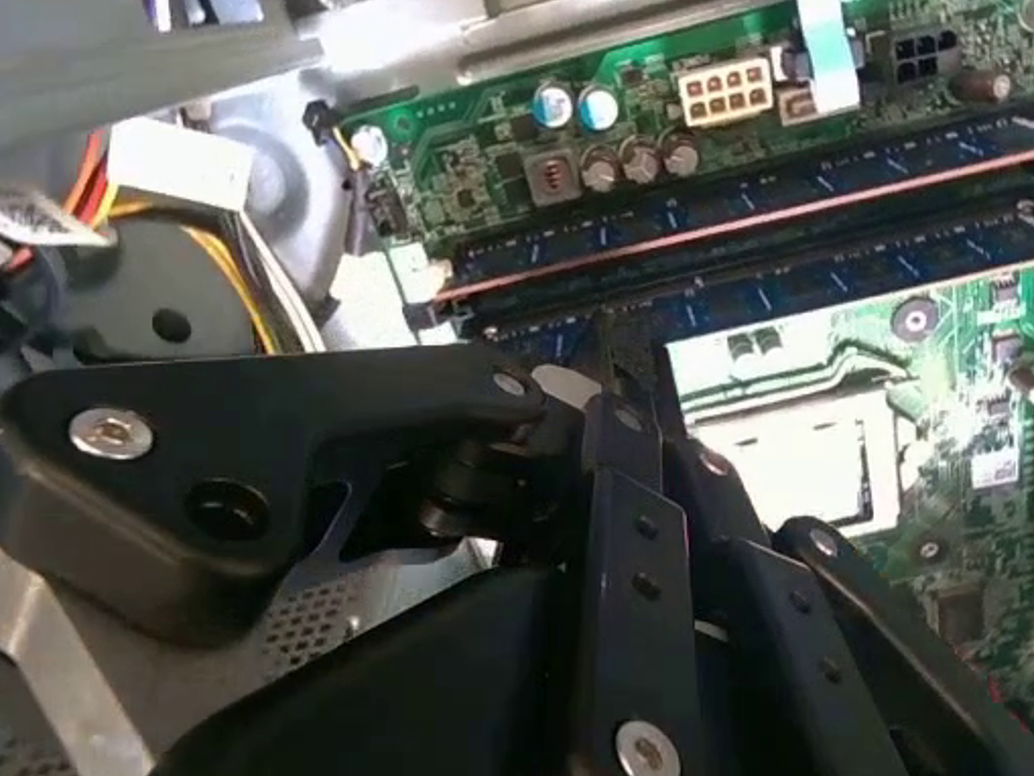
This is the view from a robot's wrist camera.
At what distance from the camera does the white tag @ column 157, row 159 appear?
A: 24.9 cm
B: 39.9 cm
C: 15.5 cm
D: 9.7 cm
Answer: C
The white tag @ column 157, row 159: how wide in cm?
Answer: 1.4 cm
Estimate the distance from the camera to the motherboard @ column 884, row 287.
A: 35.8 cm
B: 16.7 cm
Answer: B
